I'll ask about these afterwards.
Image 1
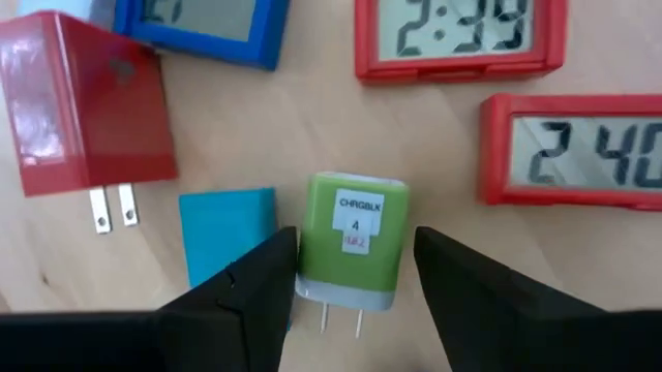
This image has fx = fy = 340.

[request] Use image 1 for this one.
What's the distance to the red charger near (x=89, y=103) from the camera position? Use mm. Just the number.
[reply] 101
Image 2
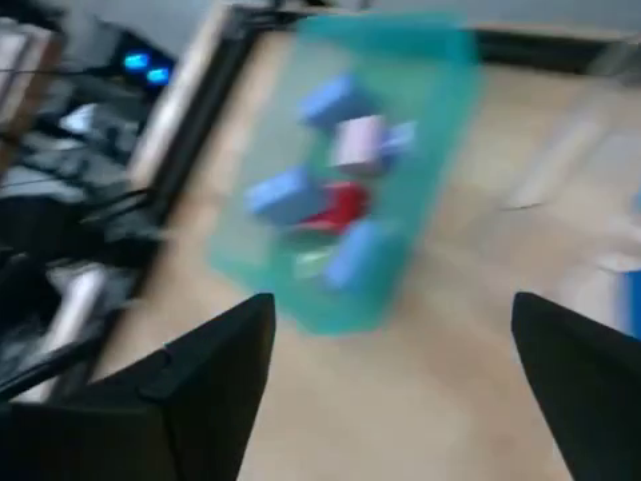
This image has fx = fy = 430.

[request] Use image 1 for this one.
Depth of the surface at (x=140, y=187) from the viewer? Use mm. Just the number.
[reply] 140
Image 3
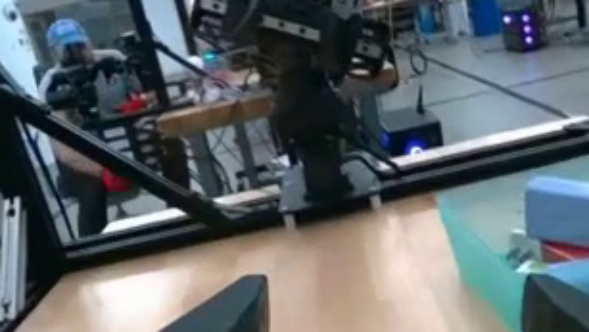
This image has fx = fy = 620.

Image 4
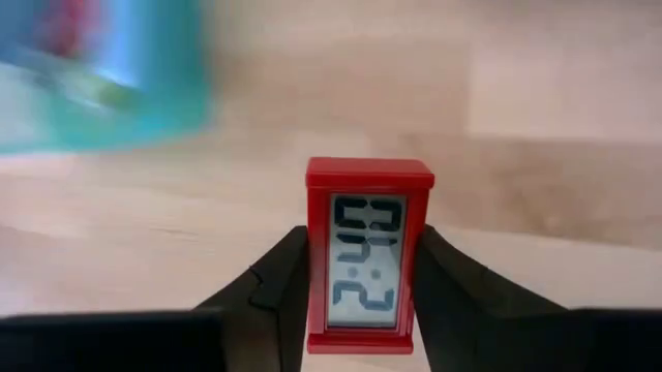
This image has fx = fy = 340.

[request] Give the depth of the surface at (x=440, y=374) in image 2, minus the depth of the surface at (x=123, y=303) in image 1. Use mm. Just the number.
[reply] 153
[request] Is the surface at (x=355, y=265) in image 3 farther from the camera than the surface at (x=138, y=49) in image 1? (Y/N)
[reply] Y
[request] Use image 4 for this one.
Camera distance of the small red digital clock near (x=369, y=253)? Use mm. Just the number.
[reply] 96
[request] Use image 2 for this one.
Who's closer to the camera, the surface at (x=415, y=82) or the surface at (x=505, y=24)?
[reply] surface at (x=505, y=24)
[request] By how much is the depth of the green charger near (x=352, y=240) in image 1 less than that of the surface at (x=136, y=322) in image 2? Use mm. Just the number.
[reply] 508
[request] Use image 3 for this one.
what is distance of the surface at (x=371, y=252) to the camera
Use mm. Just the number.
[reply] 618
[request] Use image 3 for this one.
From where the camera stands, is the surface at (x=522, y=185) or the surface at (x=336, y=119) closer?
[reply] surface at (x=522, y=185)
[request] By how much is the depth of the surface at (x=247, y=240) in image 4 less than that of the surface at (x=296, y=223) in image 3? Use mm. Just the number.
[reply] 547
